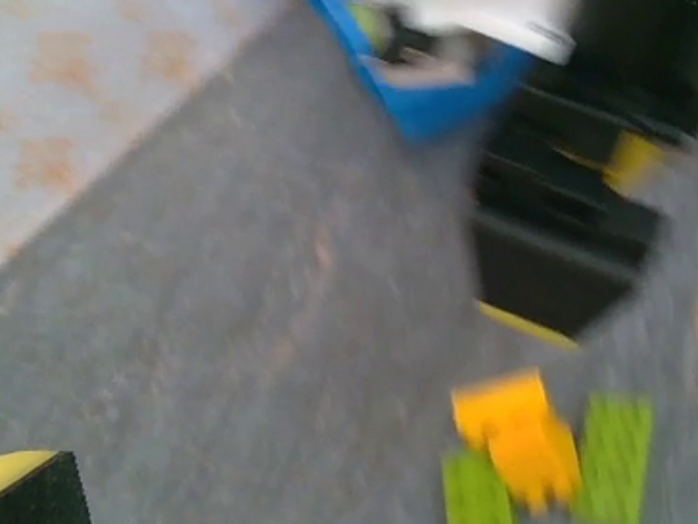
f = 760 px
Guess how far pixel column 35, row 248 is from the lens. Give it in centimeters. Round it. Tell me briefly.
In this image, the depth of pixel column 35, row 248 is roughly 68 cm.
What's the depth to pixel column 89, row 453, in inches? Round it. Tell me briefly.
The depth of pixel column 89, row 453 is 21 in.
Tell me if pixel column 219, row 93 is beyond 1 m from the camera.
No
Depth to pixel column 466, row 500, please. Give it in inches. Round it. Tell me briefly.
Pixel column 466, row 500 has a depth from the camera of 15 in.
